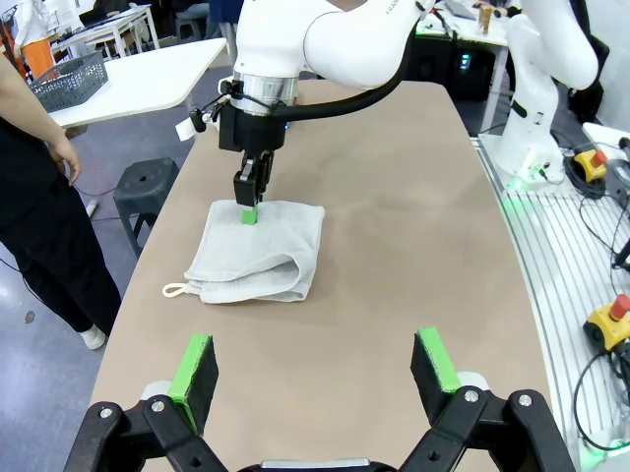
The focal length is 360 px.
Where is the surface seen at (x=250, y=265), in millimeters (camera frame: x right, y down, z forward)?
(-92, 33, 514)

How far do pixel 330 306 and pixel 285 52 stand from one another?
32.6cm

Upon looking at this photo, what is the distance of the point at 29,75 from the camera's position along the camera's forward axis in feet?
7.752

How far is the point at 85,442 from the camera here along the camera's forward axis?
2.58 inches

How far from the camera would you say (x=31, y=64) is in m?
2.187

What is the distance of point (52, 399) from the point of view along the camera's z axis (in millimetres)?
1190

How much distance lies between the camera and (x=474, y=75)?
89.67 inches

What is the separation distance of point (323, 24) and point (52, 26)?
3975 mm

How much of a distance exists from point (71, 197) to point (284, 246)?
0.689 meters

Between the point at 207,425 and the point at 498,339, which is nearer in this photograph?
the point at 207,425

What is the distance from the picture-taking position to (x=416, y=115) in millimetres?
763

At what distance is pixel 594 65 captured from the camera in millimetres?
454

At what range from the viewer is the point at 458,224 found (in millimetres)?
546

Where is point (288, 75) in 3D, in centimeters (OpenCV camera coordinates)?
(-3.1, -20.8, 41.0)

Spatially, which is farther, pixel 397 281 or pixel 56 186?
pixel 56 186

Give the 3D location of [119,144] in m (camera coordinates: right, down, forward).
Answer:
(-1.526, -0.775, 2.450)

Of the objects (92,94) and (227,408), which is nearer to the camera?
(227,408)

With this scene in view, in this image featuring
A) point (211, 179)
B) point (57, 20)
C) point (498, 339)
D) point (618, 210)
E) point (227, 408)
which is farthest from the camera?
point (57, 20)

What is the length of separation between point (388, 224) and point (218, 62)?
3654 mm

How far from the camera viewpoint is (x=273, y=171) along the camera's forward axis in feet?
2.138

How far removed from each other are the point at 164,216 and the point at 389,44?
46.0 cm

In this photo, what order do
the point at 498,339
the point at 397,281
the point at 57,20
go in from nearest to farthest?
the point at 498,339 → the point at 397,281 → the point at 57,20

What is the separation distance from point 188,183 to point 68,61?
115.0 cm
